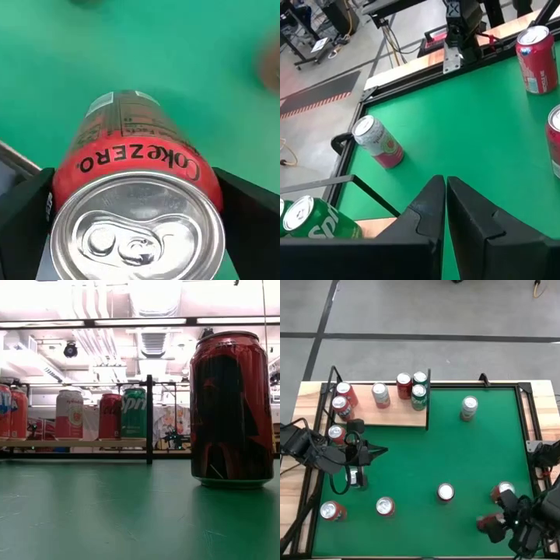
Question: Robot: what's my move to the red Coke Zero can at (133,175) in my own frame, on all axes? Roughly is fine.
Answer: 0 cm left, then 2 cm up, then 3 cm back

